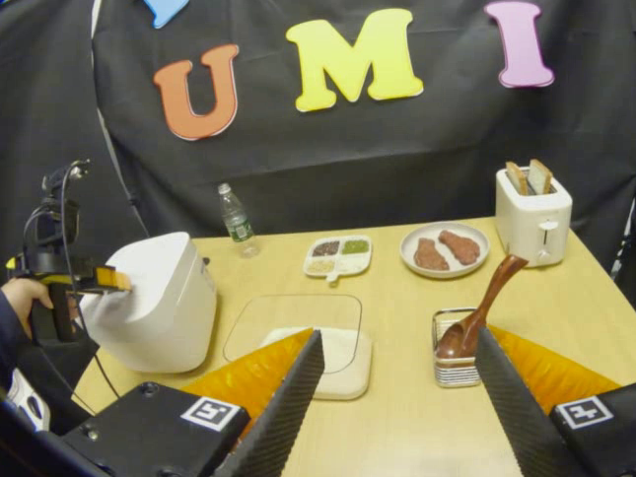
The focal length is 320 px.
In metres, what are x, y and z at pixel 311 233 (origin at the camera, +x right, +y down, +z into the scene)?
(-0.021, -0.017, 0.934)

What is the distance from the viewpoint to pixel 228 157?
932mm

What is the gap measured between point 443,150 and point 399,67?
0.294m

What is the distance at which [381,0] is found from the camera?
0.635 metres

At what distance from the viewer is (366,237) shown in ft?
2.701

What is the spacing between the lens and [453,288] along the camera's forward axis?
1.918ft

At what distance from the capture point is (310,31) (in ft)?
2.333

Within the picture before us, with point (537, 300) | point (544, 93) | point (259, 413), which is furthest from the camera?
point (544, 93)

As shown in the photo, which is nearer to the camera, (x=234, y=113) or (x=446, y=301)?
(x=446, y=301)

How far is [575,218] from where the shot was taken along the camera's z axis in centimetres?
81.2

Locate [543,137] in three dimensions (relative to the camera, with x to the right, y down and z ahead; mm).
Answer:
(639, -329, 704)

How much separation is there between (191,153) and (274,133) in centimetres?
30.0

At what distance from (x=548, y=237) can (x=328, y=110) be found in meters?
0.664

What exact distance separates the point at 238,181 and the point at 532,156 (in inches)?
35.59

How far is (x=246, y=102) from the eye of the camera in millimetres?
838

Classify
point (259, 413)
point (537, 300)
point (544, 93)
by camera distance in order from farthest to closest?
point (544, 93)
point (537, 300)
point (259, 413)

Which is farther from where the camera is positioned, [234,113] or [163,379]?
[234,113]

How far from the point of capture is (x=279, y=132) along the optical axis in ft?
2.852

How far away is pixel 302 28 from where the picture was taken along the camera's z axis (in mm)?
709

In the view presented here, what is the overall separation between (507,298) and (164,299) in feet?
1.972

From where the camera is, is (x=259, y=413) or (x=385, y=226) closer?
(x=259, y=413)

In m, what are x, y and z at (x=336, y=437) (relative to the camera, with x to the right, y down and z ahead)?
(0.002, 0.321, 0.370)

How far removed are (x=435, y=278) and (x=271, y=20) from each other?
896mm
